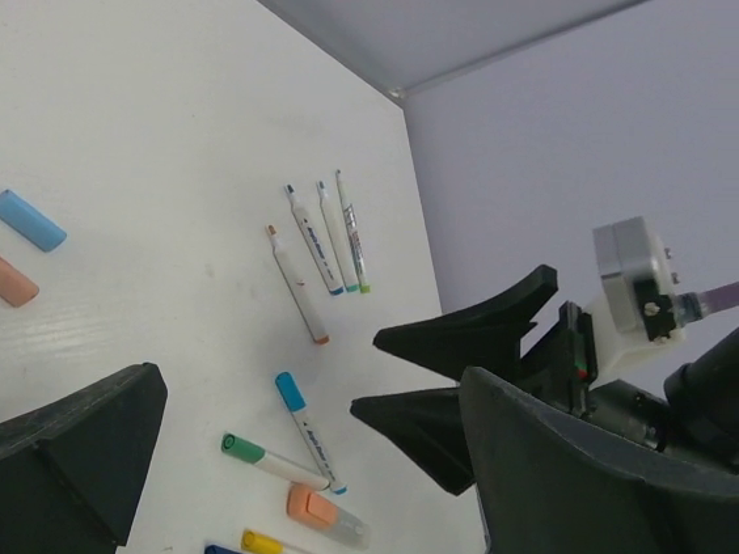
Robot, is the green cap at pixel (233, 445) under 40 cm from your finger tips? (yes/no)
yes

What distance is the blue cap at pixel (286, 385) from the camera at? Reply in plain English.
It's about 39 cm away.

Should the end effector go left or right so it's aligned with the yellow cap at pixel (260, 544)? Reply in plain English.
The yellow cap at pixel (260, 544)? left.

In order to align with the blue cap at pixel (286, 385), should the arm translate left or right? Reply in plain English.
Should be left.

What is the remaining forward travel for the fingers to reach the orange cap at pixel (309, 507)? Reply in plain English.
Approx. 5 cm.

